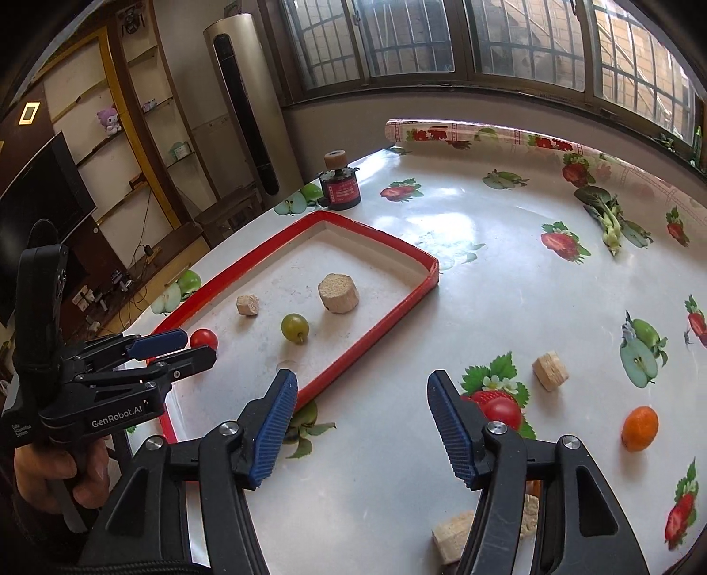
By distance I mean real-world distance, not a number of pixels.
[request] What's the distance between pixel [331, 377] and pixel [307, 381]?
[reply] In the real scene, pixel [331, 377] and pixel [307, 381] are separated by 0.030m, point to point.
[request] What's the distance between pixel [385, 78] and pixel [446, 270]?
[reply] In the real scene, pixel [385, 78] and pixel [446, 270] are separated by 1.592m, point to point.
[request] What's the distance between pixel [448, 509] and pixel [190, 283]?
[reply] In the real scene, pixel [448, 509] and pixel [190, 283] are separated by 0.409m, point to point.
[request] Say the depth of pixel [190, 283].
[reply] Pixel [190, 283] has a depth from the camera of 0.346m.
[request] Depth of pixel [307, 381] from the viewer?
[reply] In camera coordinates, pixel [307, 381] has a depth of 0.222m.
